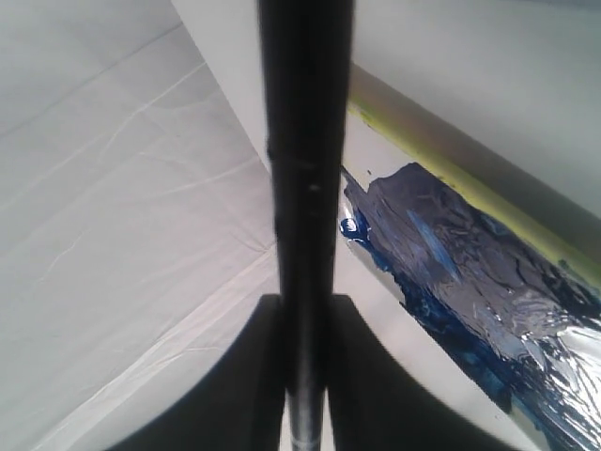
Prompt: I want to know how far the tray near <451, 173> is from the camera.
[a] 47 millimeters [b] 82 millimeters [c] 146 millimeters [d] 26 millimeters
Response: c

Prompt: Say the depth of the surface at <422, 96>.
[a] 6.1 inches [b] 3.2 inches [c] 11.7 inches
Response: a

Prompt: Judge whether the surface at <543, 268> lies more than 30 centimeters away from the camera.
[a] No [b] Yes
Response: a

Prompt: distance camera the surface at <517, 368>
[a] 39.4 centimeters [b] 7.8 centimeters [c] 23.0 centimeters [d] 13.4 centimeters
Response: c

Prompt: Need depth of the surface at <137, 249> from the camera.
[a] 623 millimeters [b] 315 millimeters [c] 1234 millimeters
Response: a

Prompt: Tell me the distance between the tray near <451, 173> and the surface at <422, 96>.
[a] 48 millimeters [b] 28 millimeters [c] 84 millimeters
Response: b

